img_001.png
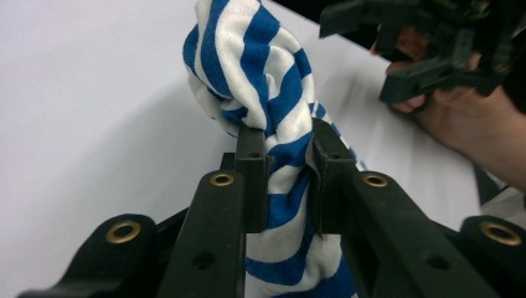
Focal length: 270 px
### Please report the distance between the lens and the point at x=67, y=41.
~8.6 in.

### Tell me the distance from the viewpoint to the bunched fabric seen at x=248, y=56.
~4.0 in.

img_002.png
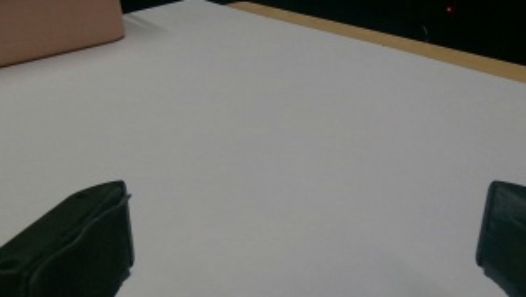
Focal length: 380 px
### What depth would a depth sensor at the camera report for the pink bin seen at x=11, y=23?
~16.4 in.

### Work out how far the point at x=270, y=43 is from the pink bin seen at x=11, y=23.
~11.1 in.

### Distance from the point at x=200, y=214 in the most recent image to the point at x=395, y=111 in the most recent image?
~7.0 in.

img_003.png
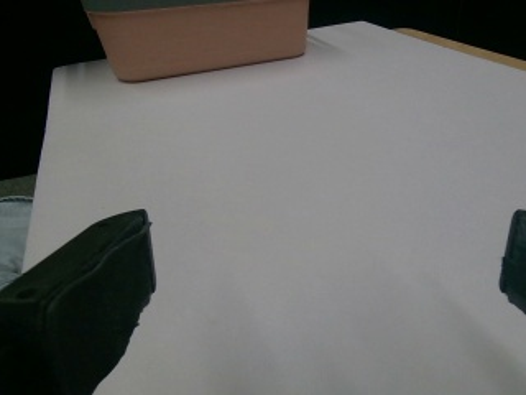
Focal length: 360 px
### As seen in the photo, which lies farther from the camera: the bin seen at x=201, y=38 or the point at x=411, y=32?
The point at x=411, y=32.

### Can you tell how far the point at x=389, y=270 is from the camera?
~6.9 in.

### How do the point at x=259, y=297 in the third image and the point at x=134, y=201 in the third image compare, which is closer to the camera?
The point at x=259, y=297 in the third image.

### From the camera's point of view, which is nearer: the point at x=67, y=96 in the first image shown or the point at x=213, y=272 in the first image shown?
The point at x=213, y=272 in the first image shown.

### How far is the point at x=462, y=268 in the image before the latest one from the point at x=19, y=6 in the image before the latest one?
~18.8 in.

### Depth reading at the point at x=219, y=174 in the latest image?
~10.2 in.

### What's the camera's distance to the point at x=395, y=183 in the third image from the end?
~2.9 in.

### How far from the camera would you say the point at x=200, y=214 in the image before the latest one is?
~8.1 in.

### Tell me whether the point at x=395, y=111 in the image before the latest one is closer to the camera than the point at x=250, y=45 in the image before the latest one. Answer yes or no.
Yes.

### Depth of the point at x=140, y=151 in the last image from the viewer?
~11.7 in.

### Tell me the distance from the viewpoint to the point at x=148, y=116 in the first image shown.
~7.7 in.

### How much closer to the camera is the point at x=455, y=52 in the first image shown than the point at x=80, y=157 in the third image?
4.8 in.

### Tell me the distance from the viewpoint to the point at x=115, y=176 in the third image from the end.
~6.4 in.

